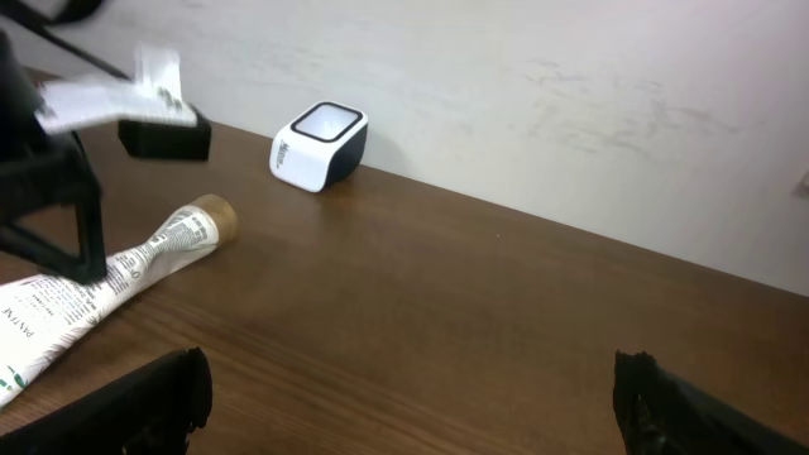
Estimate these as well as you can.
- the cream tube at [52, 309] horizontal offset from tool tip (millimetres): 229 left
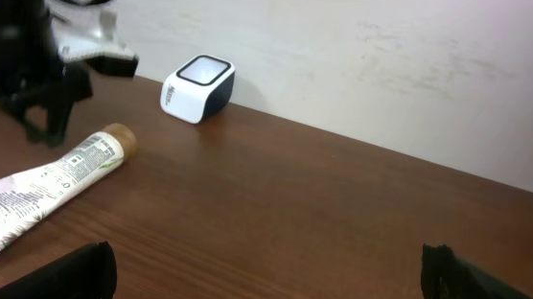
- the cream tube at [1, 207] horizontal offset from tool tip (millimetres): 229 left
